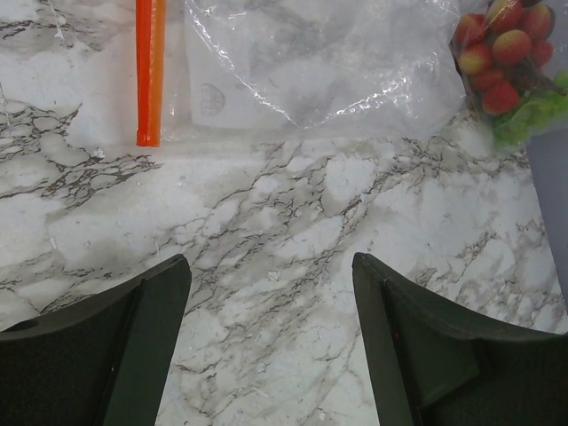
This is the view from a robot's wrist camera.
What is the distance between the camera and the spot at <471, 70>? 43.4 centimetres
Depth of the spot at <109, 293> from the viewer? 9.8 centimetres
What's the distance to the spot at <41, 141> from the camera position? 19.9 centimetres
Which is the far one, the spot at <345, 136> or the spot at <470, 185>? the spot at <470, 185>
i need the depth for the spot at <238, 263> 25.7 centimetres
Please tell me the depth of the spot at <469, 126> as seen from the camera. 45.7 centimetres
